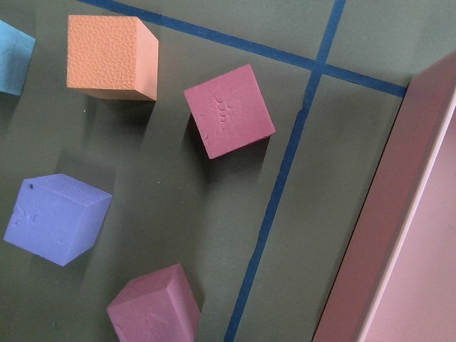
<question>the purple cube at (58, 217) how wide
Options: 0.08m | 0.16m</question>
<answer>0.08m</answer>
